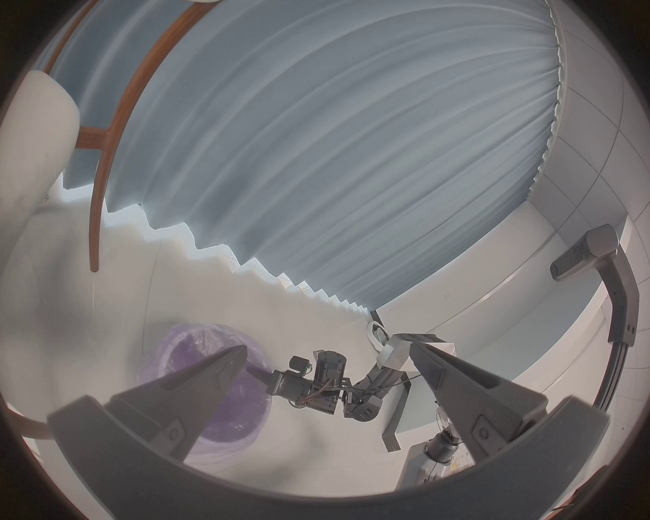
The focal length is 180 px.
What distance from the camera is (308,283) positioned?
47.42 inches

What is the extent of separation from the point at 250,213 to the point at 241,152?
24.1 centimetres

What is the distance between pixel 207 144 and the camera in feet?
1.14

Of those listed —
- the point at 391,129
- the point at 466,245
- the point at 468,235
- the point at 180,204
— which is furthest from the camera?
the point at 466,245

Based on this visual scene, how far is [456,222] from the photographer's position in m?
1.19

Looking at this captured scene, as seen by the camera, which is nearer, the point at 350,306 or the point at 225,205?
the point at 225,205

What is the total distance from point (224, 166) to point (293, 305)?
2.580 feet

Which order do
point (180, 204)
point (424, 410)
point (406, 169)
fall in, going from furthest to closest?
point (424, 410) → point (406, 169) → point (180, 204)

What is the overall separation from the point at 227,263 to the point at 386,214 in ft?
2.75

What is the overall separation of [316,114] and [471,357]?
8.167 ft

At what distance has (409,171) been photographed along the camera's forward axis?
695 millimetres

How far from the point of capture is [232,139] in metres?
0.40

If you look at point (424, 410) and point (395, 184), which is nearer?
point (395, 184)

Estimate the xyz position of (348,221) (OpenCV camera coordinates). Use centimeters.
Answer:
(10.9, -18.9, 80.9)

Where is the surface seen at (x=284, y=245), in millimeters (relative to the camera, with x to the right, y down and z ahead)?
(-203, -83, 869)

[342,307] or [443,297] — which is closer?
[342,307]

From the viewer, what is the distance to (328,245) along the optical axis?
3.168 ft

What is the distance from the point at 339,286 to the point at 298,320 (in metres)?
0.51

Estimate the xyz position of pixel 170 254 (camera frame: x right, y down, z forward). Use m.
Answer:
(-0.563, -0.027, 0.510)

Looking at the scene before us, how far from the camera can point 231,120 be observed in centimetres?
32.8

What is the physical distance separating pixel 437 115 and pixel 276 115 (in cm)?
59.7

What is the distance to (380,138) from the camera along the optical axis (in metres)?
0.55

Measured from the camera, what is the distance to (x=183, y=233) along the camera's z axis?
0.59 m
